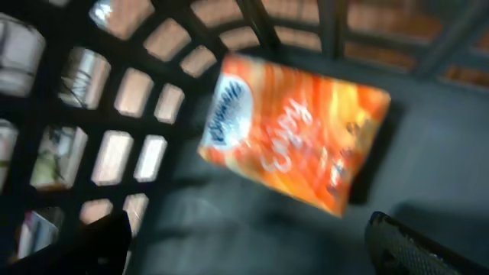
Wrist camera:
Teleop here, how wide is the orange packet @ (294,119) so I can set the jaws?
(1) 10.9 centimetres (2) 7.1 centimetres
2

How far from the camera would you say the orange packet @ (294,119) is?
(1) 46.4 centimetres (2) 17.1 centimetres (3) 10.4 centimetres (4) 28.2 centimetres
3

